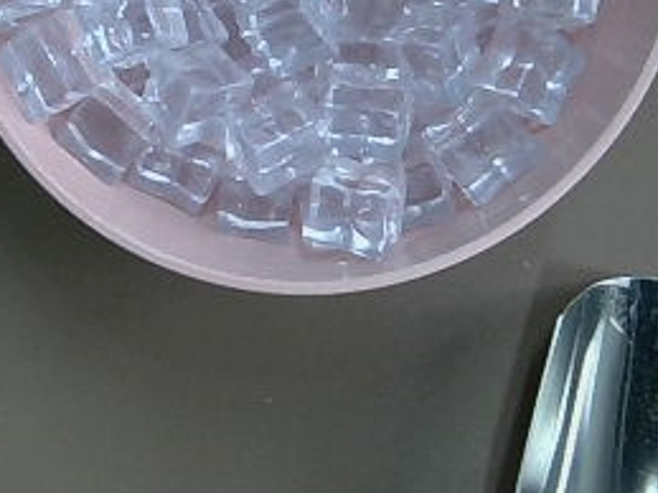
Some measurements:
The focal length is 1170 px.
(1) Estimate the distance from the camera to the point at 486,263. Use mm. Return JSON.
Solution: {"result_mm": 406}
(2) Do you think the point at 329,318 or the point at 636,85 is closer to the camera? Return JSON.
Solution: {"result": "point at 636,85"}
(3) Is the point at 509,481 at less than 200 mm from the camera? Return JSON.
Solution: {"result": false}
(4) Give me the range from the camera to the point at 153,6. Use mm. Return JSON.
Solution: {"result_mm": 328}
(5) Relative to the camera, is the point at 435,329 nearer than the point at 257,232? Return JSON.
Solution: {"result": false}
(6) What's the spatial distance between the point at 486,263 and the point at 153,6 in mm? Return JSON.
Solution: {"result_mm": 149}
